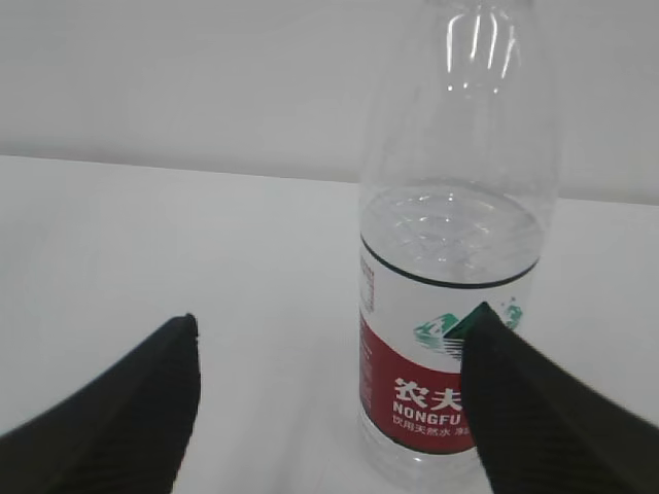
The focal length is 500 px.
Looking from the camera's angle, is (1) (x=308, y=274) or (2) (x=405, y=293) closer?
(2) (x=405, y=293)

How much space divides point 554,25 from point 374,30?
12.9 cm

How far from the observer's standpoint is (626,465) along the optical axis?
6.3cm

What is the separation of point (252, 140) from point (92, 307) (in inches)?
8.16

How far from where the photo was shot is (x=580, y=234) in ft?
1.248

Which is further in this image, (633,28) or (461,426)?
(633,28)

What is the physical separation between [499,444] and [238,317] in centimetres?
24.1

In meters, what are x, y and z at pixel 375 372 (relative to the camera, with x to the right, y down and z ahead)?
(0.017, 0.057, 0.199)

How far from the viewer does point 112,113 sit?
0.480m

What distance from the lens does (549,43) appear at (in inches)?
14.56

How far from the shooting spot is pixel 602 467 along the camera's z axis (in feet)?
0.207

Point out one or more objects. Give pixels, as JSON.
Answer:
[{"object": "Nongfu Spring water bottle", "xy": [453, 310]}]

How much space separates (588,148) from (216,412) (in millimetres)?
342

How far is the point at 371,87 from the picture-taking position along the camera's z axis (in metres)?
0.415

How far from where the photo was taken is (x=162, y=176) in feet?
1.554

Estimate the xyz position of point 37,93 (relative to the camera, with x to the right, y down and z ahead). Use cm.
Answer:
(-27.8, -12.8, 48.1)

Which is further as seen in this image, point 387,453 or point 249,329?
point 249,329

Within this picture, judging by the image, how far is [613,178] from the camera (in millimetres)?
420
